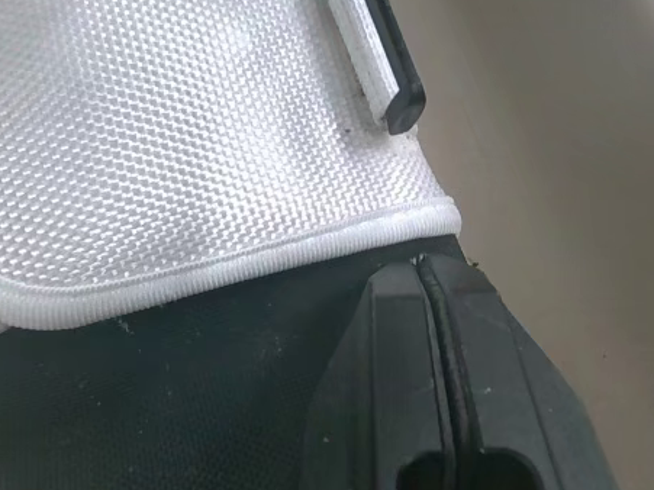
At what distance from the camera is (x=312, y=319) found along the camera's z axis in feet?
0.31

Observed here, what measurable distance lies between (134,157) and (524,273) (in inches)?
3.18

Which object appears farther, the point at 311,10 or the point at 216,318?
the point at 311,10

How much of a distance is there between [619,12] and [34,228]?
17.5 centimetres

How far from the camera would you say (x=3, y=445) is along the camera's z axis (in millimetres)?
90

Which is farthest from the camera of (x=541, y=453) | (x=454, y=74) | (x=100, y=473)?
(x=454, y=74)

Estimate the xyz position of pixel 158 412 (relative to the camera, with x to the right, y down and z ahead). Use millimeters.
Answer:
(-26, 26, 90)

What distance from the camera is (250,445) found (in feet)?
0.29

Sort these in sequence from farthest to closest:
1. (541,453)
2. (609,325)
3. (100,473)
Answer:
1. (609,325)
2. (100,473)
3. (541,453)

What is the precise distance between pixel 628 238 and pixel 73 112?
116 mm

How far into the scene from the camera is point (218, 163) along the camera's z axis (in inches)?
3.95

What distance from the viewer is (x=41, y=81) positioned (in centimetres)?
10.3

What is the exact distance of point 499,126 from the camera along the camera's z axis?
147 mm

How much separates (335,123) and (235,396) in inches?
2.05

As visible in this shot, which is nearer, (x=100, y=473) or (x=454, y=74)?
(x=100, y=473)

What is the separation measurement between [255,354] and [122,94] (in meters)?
0.05

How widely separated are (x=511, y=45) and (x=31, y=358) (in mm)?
147

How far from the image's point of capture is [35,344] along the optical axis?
0.10 m

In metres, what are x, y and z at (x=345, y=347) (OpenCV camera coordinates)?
(0.003, 0.014, 0.077)

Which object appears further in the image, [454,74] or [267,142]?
[454,74]

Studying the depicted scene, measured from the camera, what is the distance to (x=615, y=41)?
16.5cm

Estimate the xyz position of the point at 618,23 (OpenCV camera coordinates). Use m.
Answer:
(0.090, -0.069, 0.170)

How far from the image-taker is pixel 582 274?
119mm
